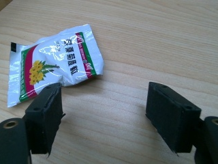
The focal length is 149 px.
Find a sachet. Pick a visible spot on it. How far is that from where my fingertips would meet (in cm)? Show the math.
Where the fingertips would meet: at (103, 90), depth ≈ 11.2 cm
Sachet: at (53, 66), depth ≈ 12.0 cm
Forward = object depth - fingertip depth = 12.0 - 11.2 = 0.8 cm
Right of the fingertips ≈ -4.0 cm
Down from the fingertips ≈ -1.9 cm
Distance = √(forward² + right² + down²) = √(0.8² + (-4.0)² + (-1.9)²) = 4.5 cm
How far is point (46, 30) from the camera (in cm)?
16.4
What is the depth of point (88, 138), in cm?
9.9
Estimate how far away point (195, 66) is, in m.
0.124
